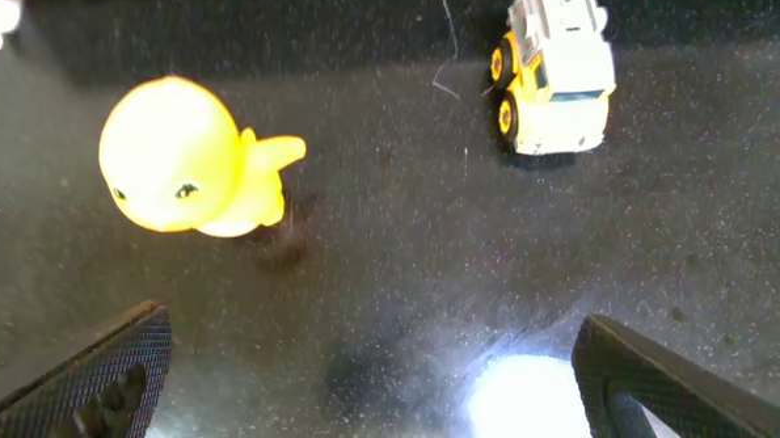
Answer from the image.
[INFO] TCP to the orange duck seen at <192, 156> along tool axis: 10 centimetres
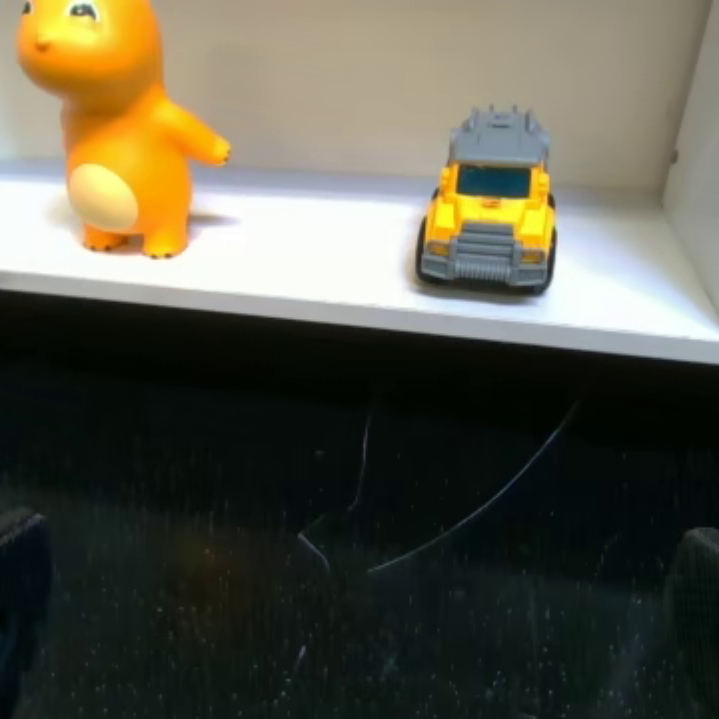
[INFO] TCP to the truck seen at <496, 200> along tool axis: 22 centimetres
